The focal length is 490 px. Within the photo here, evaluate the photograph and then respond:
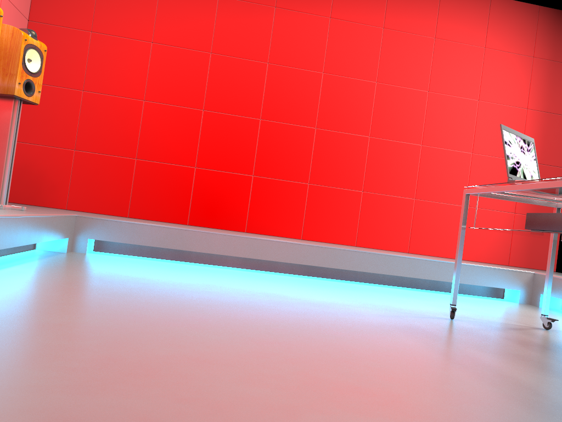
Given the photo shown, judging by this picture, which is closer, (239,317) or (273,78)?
(239,317)

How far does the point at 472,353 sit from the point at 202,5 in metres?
3.61

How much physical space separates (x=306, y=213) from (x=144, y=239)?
153 cm

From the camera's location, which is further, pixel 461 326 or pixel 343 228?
pixel 343 228

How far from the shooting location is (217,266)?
139 inches

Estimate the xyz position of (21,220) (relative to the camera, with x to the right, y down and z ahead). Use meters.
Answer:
(-1.25, 0.05, 2.35)

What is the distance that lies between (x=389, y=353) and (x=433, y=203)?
10.2 feet

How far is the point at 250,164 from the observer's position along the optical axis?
13.9 feet

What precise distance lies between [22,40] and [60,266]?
1.29m

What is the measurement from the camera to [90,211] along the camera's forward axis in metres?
4.06

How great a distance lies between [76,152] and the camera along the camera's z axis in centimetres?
404

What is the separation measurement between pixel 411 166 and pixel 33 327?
370 centimetres

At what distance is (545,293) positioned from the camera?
102 inches

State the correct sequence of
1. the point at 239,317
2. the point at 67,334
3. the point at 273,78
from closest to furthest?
the point at 67,334, the point at 239,317, the point at 273,78

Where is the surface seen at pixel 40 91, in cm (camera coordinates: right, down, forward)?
(-144, -71, 291)

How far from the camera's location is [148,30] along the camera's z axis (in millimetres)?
4131

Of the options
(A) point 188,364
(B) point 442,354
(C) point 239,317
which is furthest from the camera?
(C) point 239,317

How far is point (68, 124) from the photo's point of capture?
404 centimetres

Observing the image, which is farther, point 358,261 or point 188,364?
point 358,261

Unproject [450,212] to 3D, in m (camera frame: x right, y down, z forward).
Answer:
(1.57, 0.01, 4.51)

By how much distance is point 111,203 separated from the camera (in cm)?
408

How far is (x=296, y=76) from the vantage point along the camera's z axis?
4.31m

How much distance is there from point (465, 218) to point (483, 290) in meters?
1.65
